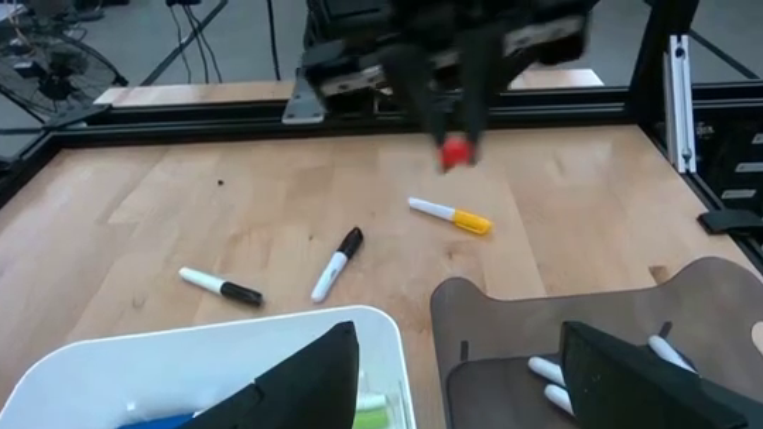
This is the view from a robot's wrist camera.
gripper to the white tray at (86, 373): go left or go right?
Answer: left
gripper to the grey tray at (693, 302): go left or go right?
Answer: right
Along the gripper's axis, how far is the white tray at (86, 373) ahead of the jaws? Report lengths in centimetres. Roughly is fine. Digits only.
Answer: 12
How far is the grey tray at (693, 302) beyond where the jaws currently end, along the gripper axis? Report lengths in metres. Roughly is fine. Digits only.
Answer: 0.17
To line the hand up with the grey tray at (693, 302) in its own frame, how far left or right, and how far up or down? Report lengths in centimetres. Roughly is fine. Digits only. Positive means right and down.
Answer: 17, 7
